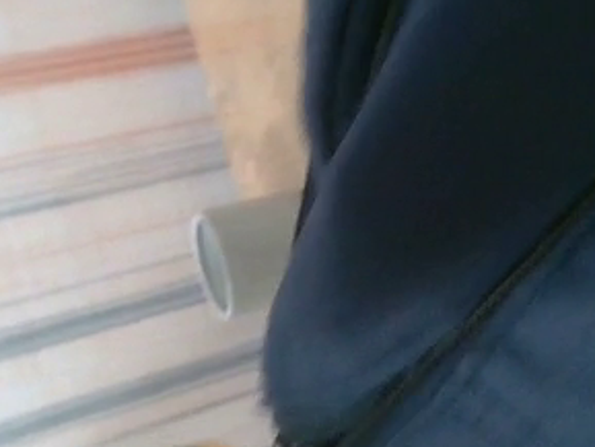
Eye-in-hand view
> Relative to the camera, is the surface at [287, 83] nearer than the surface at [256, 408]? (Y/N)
Y
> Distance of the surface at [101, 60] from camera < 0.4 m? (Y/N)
N
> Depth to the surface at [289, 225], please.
0.542 m
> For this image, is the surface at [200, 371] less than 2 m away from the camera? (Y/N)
Y
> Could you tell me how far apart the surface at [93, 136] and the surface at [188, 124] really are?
0.084 m
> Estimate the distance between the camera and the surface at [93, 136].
0.731 m
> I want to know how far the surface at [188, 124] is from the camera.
0.756 m
